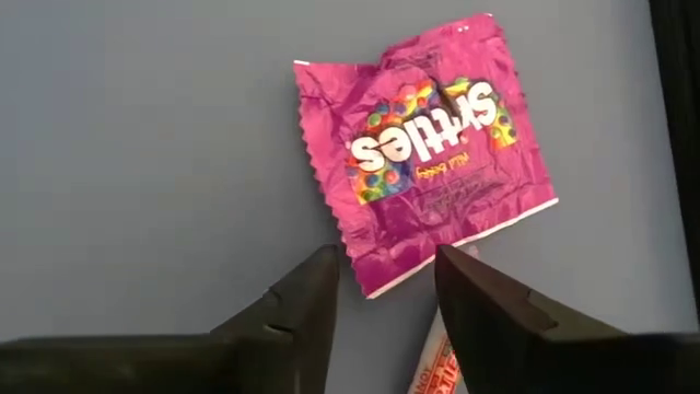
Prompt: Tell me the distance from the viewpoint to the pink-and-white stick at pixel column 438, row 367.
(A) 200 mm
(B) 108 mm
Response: (B) 108 mm

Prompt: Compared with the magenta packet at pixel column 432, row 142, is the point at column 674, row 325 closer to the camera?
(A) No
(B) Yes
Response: (A) No

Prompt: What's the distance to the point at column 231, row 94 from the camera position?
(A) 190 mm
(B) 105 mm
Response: (B) 105 mm

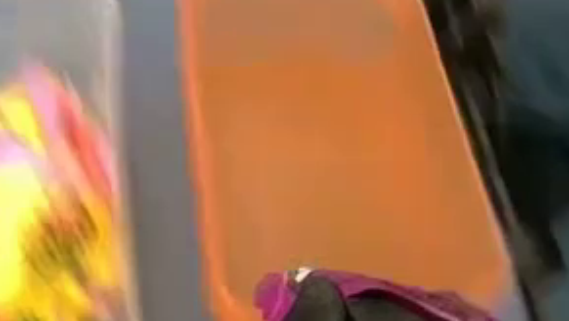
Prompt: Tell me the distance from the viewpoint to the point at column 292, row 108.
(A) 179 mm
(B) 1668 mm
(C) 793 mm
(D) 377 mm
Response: (D) 377 mm

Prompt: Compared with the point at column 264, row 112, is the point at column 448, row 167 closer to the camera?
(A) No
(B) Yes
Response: (B) Yes

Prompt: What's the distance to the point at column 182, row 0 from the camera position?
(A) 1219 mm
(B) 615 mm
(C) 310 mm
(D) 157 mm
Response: (C) 310 mm

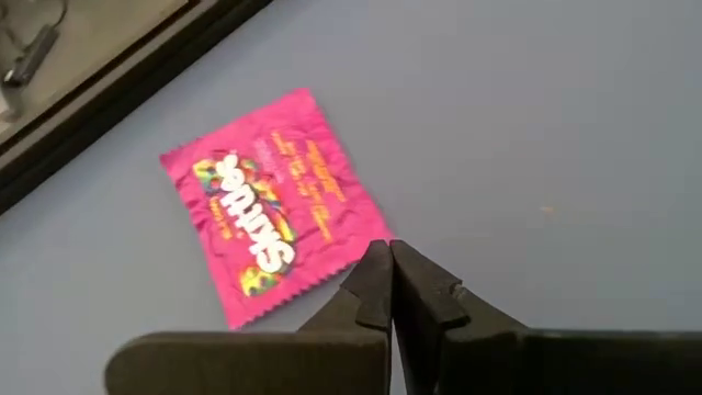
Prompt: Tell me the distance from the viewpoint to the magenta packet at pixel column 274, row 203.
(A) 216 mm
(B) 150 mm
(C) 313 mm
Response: (B) 150 mm

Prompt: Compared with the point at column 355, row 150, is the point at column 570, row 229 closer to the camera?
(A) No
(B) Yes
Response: (B) Yes

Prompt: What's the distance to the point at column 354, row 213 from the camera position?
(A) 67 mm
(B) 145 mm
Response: (B) 145 mm

